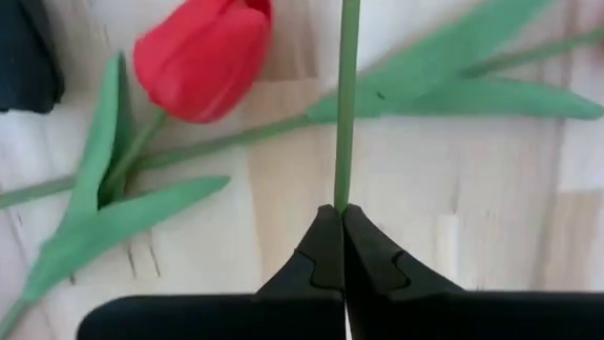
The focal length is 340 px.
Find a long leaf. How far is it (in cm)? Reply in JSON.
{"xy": [128, 217], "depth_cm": 13.9}
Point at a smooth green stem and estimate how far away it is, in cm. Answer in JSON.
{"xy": [16, 312], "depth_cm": 14.8}
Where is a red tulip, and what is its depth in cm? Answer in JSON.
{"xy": [201, 54], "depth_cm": 10.4}
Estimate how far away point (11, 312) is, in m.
0.148
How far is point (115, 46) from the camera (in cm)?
12.0
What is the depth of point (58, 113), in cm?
12.5
